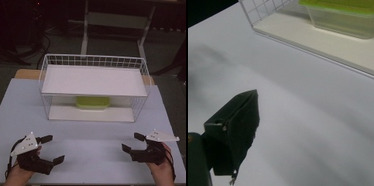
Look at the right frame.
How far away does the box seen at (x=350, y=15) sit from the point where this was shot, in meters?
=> 0.234 m.
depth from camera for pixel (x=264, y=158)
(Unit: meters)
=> It's roughly 0.196 m from the lens.
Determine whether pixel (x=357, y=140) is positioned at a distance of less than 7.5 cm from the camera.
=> No
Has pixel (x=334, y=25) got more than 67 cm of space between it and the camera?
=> No
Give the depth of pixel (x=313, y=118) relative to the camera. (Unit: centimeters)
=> Looks like 21.0 cm.
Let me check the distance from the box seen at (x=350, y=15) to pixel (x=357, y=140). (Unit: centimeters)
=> About 17.8 cm apart.
